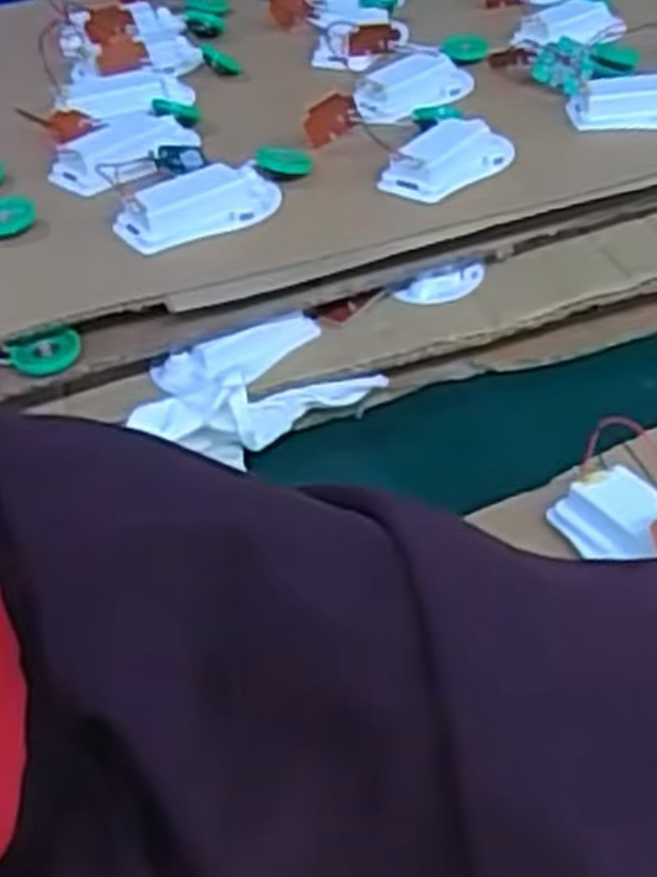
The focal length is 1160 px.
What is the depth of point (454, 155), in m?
0.592
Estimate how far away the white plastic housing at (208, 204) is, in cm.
56.8
